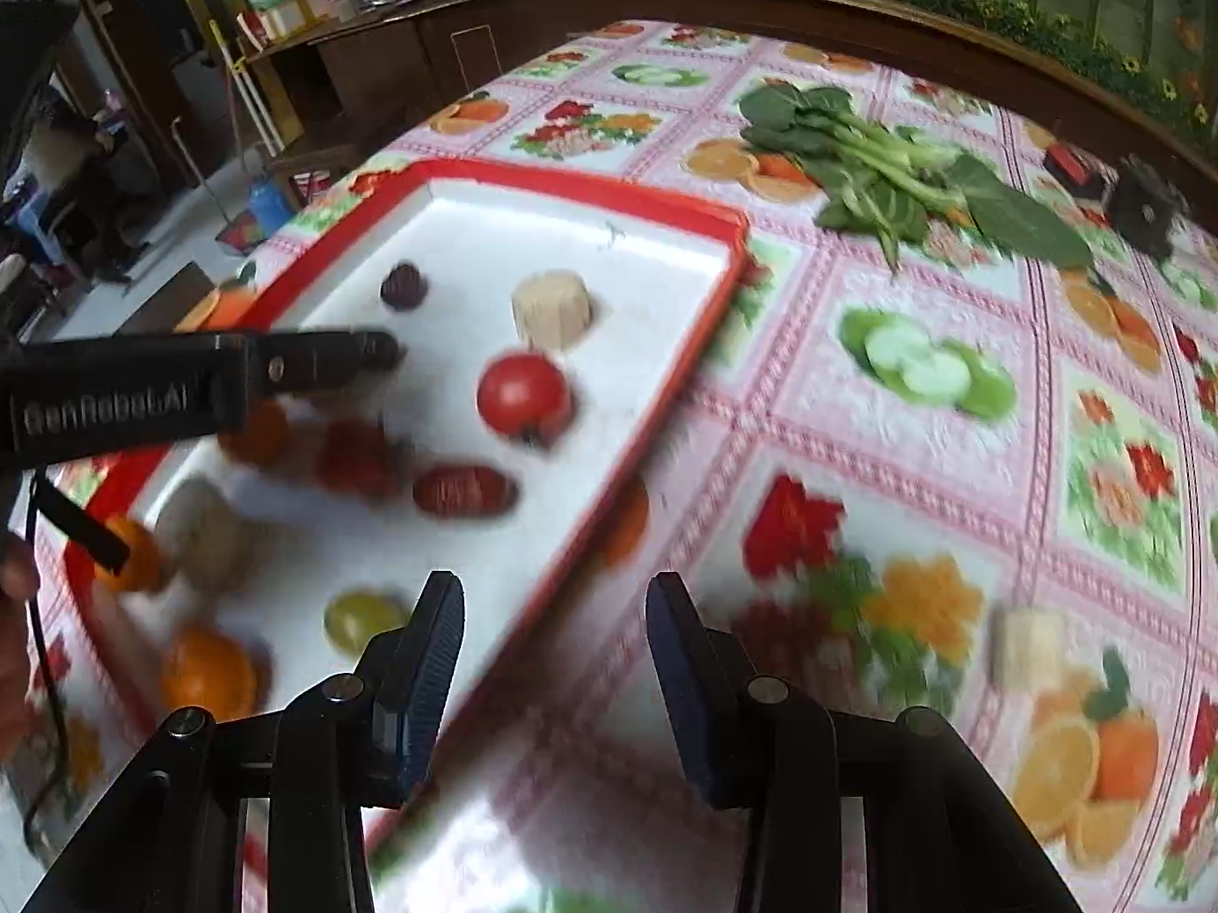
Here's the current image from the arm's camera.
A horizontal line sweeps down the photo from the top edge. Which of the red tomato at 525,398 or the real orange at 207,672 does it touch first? the red tomato
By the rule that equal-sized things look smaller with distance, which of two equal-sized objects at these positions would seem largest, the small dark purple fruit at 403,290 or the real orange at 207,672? the real orange
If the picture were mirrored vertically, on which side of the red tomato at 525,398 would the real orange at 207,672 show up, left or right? left
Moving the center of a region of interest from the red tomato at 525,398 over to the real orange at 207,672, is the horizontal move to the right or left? left
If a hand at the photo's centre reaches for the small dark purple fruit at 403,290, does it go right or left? left
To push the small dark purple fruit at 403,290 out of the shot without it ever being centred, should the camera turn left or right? right
